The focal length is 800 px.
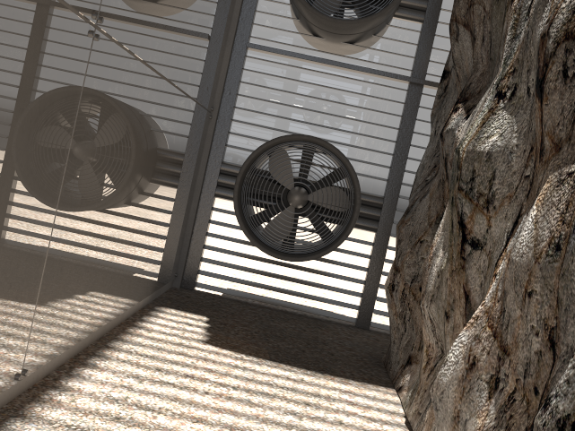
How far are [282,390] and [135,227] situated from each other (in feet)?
7.11

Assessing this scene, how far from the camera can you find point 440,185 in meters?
8.12

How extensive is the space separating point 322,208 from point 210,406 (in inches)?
221

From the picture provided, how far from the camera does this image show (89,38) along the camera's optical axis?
16.6 feet

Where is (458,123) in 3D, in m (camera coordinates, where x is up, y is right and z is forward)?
(0.86, 1.60, 7.42)

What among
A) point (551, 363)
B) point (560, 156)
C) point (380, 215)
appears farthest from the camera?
point (380, 215)

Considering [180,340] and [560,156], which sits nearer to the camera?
[560,156]

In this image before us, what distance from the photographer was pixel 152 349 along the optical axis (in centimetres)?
745

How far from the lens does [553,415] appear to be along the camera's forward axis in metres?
3.52

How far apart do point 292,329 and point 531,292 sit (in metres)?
6.13

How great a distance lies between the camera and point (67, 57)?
4.75 m

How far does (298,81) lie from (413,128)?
1779mm

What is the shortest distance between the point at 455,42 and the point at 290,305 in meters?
4.54

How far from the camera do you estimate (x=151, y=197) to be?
8236 millimetres

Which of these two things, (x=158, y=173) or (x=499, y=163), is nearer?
(x=499, y=163)

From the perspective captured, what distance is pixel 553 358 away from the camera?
3.93 meters

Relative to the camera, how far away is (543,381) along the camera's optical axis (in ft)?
13.2

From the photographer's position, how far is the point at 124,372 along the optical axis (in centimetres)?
650

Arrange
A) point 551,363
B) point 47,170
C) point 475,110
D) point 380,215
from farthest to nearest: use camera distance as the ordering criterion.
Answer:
1. point 380,215
2. point 475,110
3. point 47,170
4. point 551,363

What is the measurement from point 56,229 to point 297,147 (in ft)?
17.6

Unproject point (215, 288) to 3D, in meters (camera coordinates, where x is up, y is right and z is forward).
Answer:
(-1.05, -1.03, 11.39)

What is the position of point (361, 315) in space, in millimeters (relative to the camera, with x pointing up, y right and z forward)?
(-1425, 1056, 11354)

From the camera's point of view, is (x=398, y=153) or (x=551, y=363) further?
(x=398, y=153)
